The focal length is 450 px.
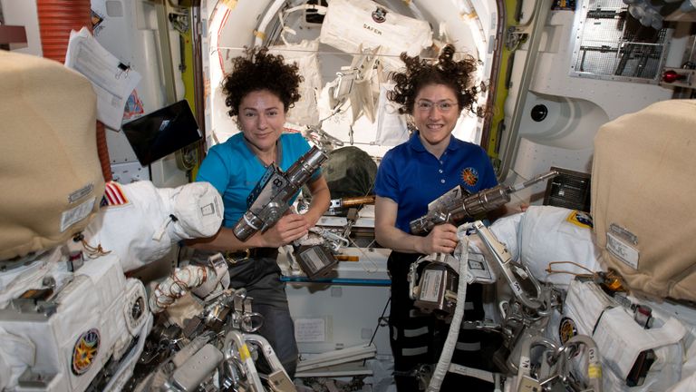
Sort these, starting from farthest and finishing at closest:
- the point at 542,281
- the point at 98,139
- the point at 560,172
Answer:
the point at 560,172 > the point at 98,139 > the point at 542,281

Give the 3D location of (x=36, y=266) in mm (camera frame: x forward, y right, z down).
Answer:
(1160, -798, 180)

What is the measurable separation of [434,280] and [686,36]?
1690 millimetres

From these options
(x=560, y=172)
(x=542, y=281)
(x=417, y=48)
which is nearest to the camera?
(x=542, y=281)

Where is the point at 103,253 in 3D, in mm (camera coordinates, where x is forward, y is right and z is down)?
(1338, -722, 170)

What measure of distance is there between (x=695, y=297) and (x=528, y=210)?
0.69 m

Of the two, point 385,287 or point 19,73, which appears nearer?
point 19,73

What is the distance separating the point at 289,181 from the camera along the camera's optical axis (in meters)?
2.03

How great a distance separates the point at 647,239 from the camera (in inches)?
45.9

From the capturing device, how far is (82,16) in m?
1.92

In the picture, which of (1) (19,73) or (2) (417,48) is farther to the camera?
(2) (417,48)

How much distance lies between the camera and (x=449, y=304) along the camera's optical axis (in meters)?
1.74

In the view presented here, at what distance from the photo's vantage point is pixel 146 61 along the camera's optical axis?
94.2 inches

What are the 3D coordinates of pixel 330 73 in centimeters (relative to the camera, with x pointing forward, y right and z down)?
(508, -20, -137)

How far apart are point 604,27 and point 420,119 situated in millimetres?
1121

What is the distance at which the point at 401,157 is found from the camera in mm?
2309

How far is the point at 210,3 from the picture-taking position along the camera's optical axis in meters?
3.25

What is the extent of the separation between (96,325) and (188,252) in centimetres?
155

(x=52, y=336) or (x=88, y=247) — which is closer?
(x=52, y=336)

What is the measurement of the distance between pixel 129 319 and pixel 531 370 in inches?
49.6

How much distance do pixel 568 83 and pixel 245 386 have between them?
7.52 feet

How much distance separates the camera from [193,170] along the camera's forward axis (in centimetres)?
309

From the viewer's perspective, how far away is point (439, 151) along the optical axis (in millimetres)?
2348
